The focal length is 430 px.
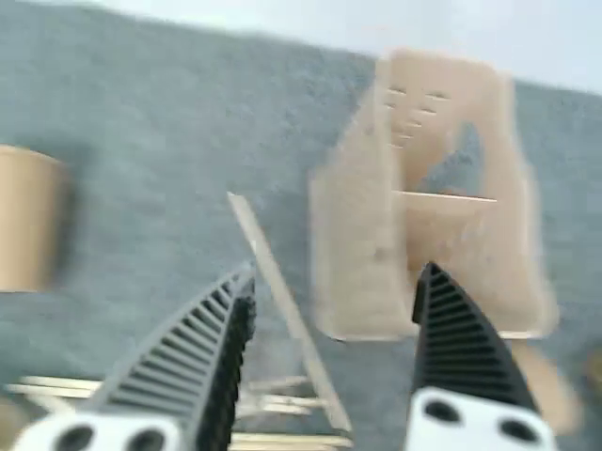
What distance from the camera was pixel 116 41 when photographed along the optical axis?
0.321 metres

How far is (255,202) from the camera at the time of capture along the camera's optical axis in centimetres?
32.8

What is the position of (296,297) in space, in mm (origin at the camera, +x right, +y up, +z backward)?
(3, -55, -315)

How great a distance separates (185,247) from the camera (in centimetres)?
30.8

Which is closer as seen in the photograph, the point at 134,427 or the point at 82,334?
the point at 134,427

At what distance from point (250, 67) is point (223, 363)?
0.292 meters

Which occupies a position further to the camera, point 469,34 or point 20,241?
point 469,34

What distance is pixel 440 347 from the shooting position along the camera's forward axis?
3.74 inches

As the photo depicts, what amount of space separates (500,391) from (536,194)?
0.339 metres

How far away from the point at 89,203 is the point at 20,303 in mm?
78

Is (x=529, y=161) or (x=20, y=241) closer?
(x=20, y=241)

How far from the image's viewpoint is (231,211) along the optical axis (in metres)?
0.322

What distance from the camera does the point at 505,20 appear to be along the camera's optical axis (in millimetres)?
353

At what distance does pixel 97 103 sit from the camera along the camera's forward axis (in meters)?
0.310

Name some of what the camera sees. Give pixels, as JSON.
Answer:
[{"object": "basket", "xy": [442, 188]}]

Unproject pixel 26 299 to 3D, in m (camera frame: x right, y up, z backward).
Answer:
(-0.174, -0.050, -0.281)

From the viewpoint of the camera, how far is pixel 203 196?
319 mm

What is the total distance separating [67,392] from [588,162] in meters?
0.455
